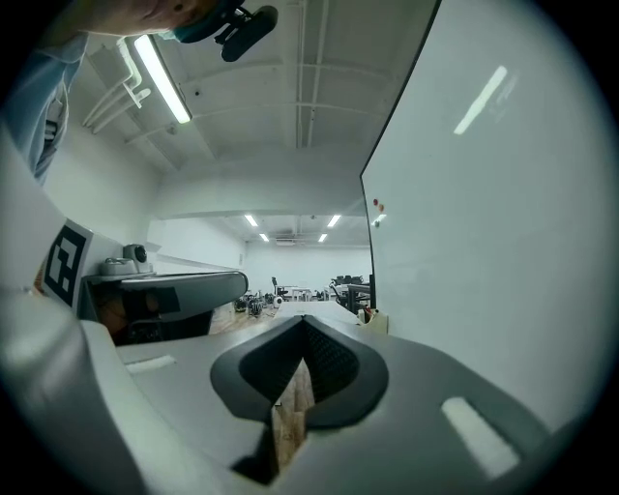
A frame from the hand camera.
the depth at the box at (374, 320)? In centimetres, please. 54.4 centimetres
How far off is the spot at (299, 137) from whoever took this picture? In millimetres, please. 2098 millimetres
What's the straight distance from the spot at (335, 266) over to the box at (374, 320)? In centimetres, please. 511.8 centimetres
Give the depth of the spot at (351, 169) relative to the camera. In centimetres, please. 229.7 centimetres
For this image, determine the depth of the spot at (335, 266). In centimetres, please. 557.8 centimetres
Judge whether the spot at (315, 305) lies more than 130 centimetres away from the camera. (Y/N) Y
